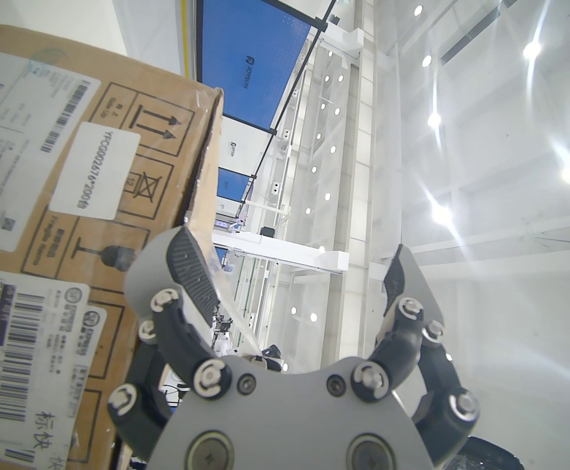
Does the surface at x=451, y=62 lie farther from the camera than the surface at x=519, y=143? Reply YES or NO.
=> YES
Is it the case that the surface at x=120, y=73 lies farther from the camera than the surface at x=143, y=299? Reply YES or NO.
=> YES
Along the viewing direction, how far away is the surface at x=107, y=450? In m, please. Digits only.
=> 0.08
Tell me the distance from the viewpoint to the surface at x=517, y=357. In m, please. Digits only.
=> 2.84
Work out how far the surface at x=519, y=143 is from the surface at x=107, y=450. In m, please. Digits only.
=> 5.08
